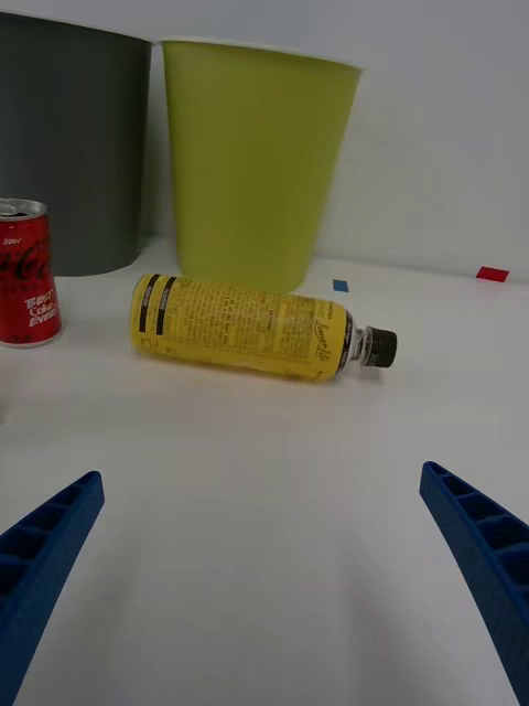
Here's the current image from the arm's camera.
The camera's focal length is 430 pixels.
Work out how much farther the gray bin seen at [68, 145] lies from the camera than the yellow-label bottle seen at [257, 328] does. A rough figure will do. 8 cm
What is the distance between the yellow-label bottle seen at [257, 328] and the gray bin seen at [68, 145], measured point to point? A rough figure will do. 26 cm
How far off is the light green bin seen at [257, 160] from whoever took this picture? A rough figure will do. 40 cm
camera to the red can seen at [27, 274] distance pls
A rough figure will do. 32 cm
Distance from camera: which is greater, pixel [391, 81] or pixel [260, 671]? pixel [391, 81]
